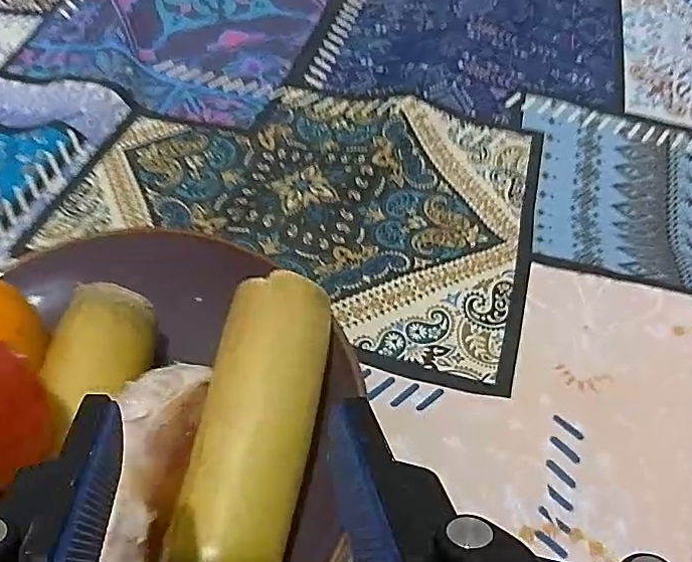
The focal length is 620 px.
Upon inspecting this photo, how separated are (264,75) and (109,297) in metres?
0.22

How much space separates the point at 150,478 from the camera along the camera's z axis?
0.546 feet

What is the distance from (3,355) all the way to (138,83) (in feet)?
0.82

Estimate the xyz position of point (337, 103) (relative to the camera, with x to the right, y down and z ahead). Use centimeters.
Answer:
(-0.3, -10.7, 36.7)

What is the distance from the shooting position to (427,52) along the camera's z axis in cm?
38.3

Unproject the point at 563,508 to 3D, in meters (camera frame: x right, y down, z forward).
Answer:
(0.082, 0.081, 0.206)

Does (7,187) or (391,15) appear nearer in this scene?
(7,187)

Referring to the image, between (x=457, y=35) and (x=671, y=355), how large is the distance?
24.5cm

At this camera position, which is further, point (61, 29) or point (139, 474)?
point (61, 29)

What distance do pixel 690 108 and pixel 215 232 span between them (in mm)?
311

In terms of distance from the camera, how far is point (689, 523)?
0.654ft

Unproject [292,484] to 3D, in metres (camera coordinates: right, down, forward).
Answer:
(-0.014, 0.060, 0.177)

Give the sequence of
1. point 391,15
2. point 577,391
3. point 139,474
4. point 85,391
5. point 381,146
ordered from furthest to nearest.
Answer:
1. point 391,15
2. point 381,146
3. point 577,391
4. point 85,391
5. point 139,474

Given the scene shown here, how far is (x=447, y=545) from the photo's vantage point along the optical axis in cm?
7.8

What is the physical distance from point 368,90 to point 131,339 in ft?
0.75

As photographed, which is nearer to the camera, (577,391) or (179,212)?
(577,391)

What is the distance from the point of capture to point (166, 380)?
0.617 ft

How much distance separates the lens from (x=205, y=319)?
0.783 feet

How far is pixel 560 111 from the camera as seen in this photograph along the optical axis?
360mm

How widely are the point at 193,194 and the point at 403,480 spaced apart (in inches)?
9.68

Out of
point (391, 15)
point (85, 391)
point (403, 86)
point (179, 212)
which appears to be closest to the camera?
point (85, 391)

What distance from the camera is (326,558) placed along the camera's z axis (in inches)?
6.89

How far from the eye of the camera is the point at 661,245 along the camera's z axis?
310mm
